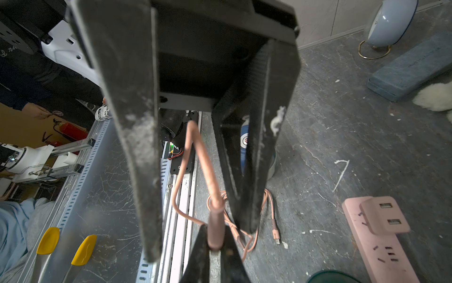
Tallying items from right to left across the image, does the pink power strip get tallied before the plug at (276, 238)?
yes

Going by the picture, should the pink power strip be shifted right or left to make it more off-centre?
right

